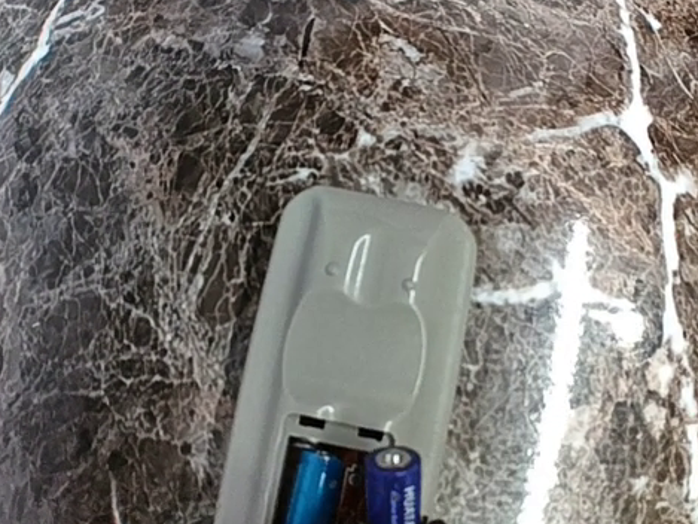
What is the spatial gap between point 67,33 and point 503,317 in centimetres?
18.0

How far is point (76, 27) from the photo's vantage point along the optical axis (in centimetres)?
15.9

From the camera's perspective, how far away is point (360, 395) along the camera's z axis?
10.6cm

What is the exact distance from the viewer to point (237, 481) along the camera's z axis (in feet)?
0.346

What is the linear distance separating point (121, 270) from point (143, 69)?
2.71 inches

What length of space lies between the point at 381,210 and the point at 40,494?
0.406 ft

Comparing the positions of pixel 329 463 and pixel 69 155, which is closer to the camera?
pixel 329 463

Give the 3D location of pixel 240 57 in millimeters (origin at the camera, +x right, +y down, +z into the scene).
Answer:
(-36, -66, 155)

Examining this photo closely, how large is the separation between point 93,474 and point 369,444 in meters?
0.079

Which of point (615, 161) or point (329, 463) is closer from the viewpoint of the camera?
point (329, 463)

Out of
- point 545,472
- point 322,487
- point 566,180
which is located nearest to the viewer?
point 322,487

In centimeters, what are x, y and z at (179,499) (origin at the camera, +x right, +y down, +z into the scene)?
(-4.5, 6.1, 11.9)

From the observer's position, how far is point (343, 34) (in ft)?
0.517

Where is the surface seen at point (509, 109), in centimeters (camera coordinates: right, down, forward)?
(5.0, -4.8, 15.1)

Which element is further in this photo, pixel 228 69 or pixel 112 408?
pixel 228 69

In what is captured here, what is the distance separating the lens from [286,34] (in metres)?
0.157

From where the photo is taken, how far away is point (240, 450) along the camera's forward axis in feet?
0.353

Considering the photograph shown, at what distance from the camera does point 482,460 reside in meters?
0.123

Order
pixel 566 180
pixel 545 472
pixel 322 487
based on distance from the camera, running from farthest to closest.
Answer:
pixel 566 180
pixel 545 472
pixel 322 487

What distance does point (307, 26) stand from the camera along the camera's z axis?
15.9 centimetres

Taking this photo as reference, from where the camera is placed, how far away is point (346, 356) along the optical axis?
0.357 ft

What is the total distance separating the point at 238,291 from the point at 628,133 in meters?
0.134
